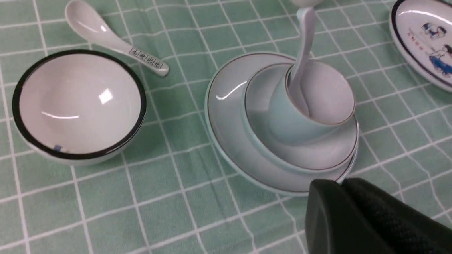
[request] The white bowl at (x=80, y=101) — how wide is it in reality?
A: 38.6cm B: 20.8cm C: 11.2cm
[reply] C
